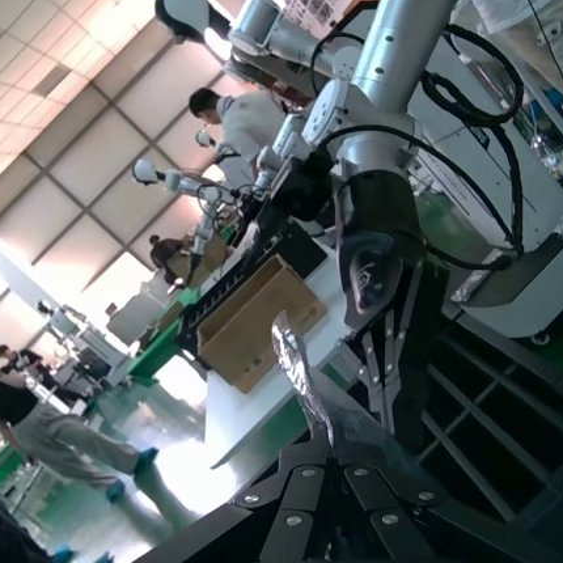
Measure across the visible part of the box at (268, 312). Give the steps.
True size ≈ 30.3 cm
Opposite edges: (213, 368), (301, 280)
Size in pixels = √((301 - 213)² + (368 - 280)²) = 124 px
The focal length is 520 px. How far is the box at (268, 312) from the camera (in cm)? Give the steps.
Depth = focal length · true size / size in pixels = 520 · 30.3 / 124 = 127.1 cm
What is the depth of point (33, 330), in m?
6.46
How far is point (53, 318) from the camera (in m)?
5.89
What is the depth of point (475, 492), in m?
0.41
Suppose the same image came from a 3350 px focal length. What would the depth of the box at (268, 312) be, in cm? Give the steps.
Depth = focal length · true size / size in pixels = 3350 · 30.3 / 124 = 818.6 cm
